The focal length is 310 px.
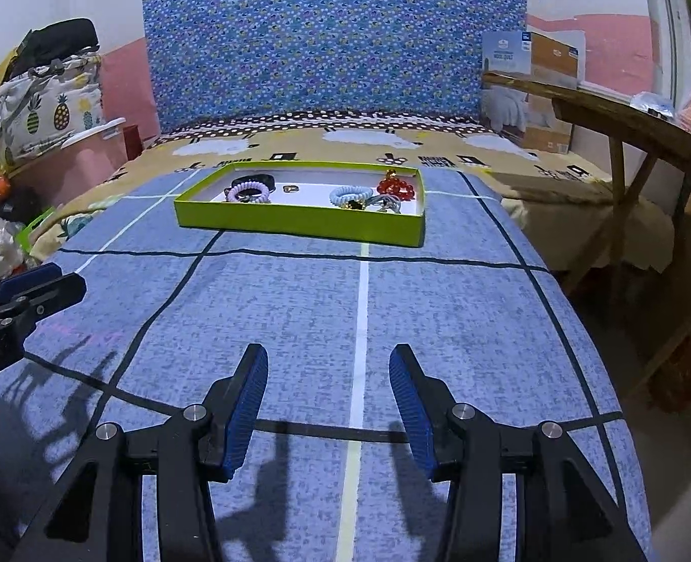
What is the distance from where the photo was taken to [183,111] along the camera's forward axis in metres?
1.262

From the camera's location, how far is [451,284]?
0.245 m

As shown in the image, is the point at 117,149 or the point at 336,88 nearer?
the point at 117,149

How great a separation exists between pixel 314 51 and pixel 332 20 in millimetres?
180

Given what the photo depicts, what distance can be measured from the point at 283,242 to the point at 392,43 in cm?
138.2

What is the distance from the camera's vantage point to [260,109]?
130.7cm

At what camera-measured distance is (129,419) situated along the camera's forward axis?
137 millimetres

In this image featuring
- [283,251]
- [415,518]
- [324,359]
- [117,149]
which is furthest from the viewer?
[117,149]

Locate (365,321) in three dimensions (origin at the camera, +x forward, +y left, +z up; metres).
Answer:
(0.213, -0.014, -0.028)

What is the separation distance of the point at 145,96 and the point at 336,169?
1.498 meters

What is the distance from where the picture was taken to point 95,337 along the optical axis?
0.605ft

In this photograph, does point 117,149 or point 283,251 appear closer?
point 283,251

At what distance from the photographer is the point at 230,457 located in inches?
2.55

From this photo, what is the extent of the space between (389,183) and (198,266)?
9.79 inches

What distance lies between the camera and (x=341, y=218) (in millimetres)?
288

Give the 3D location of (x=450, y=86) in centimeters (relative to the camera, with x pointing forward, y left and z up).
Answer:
(125.4, -53.4, 95.0)

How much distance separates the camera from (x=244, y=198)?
355 mm

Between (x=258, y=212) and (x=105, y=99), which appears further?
(x=105, y=99)

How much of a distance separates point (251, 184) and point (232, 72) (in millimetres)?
1261

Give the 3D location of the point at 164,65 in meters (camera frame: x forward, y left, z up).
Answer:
(1.091, 0.898, 1.095)

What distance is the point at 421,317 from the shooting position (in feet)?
0.712

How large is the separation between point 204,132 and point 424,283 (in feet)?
4.223

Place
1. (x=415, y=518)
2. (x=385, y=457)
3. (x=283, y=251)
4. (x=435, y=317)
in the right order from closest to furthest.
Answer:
(x=415, y=518) < (x=385, y=457) < (x=435, y=317) < (x=283, y=251)
